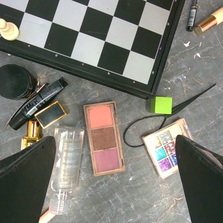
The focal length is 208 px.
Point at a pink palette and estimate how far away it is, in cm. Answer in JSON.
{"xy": [104, 137], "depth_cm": 30.7}
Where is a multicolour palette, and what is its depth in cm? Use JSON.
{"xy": [164, 147], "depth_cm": 31.9}
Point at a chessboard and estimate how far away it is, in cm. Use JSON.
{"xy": [69, 31], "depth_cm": 26.7}
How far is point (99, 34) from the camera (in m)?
0.271
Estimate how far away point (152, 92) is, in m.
0.282
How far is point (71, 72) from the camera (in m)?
0.275
